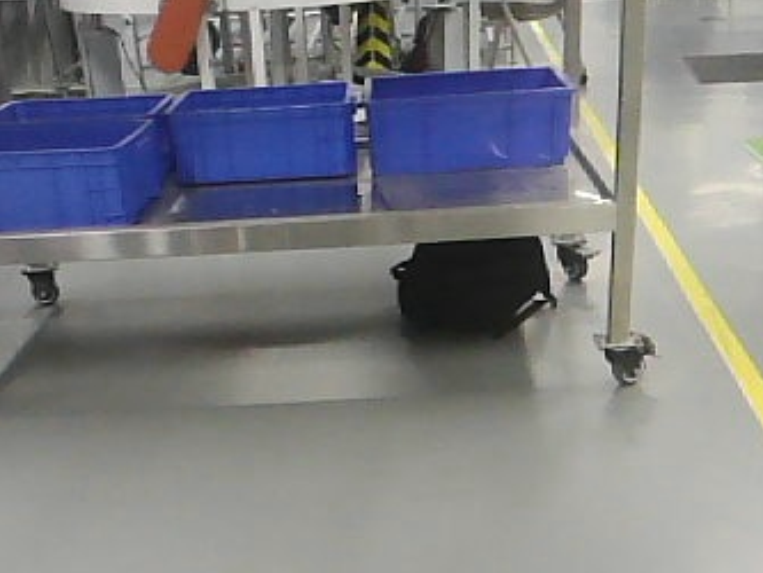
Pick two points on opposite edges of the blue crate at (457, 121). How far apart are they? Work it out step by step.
True size ≈ 42.3 cm
Edges: (369, 126), (570, 115)
Size in pixels = sqrt((570 - 369)^2 + (126 - 115)^2) = 201 px
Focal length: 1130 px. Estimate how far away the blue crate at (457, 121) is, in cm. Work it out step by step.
Depth = focal length * true size / size in pixels = 1130 * 42.3 / 201 = 237.8 cm
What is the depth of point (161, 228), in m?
2.20
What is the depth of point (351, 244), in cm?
219.6
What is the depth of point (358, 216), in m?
2.18
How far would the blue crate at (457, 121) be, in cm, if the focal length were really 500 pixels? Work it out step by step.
Depth = focal length * true size / size in pixels = 500 * 42.3 / 201 = 105.2 cm
